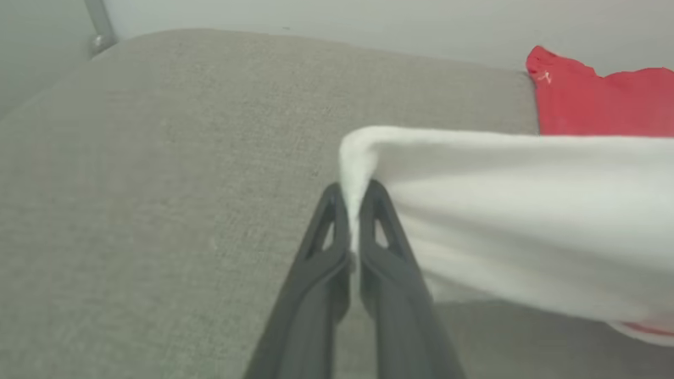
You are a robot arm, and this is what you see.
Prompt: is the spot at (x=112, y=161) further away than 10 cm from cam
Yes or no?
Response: yes

